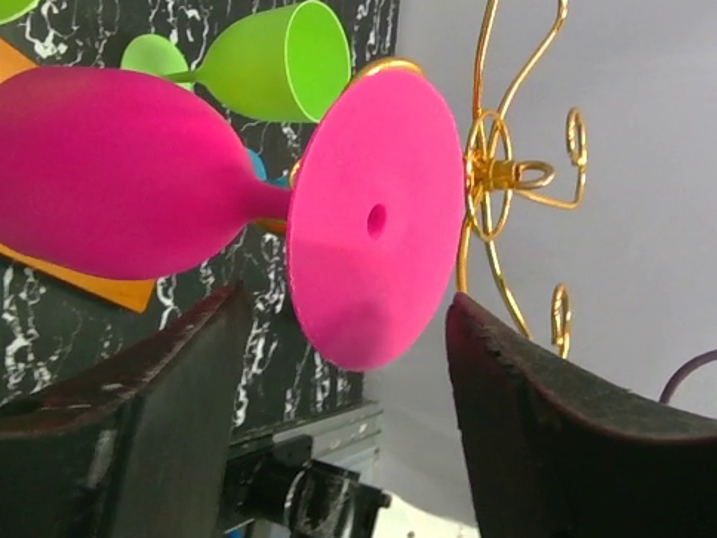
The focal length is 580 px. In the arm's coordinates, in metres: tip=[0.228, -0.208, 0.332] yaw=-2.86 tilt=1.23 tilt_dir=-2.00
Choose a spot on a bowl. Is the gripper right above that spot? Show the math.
Bowl: at (94, 193)
Spot straight below the gripper: (344, 298)
Gap right in the picture: about -0.013 m
Gap up in the picture: about 0.026 m
Picture right, in the arm's axes = (cos(yaw), sin(yaw)) = (cos(-2.86), sin(-2.86)) = (-0.961, -0.278)
Picture up, in the arm's axes = (-sin(yaw), cos(yaw)) = (0.278, -0.961)
Move = gap right * picture right + gap up * picture up = -0.013 * (-0.961, -0.278) + 0.026 * (0.278, -0.961) = (0.020, -0.021) m
Target = tip + move = (0.228, -0.208) + (0.020, -0.021) = (0.248, -0.229) m
Distance to move = sqrt(0.020^2 + (-0.021)^2) = 0.029 m
Lined up (within 0.02 m)? 0.029 >= 0.02, so no
